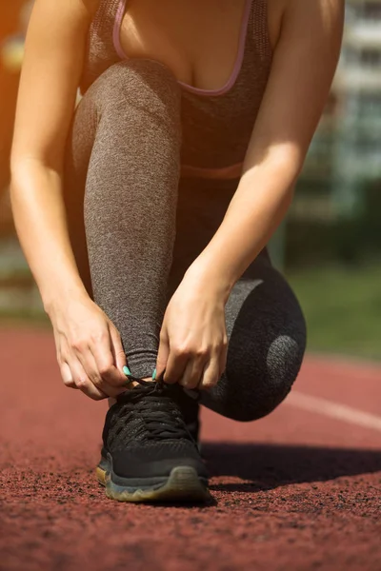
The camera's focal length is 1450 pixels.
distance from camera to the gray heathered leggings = 160 centimetres
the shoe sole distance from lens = 143 centimetres
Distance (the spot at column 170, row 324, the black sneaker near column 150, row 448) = 13 centimetres
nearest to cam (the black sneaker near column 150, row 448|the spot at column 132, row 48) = The black sneaker near column 150, row 448
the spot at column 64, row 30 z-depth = 167 centimetres
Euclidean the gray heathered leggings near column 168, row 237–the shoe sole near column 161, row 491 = 31 centimetres
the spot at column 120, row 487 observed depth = 147 centimetres
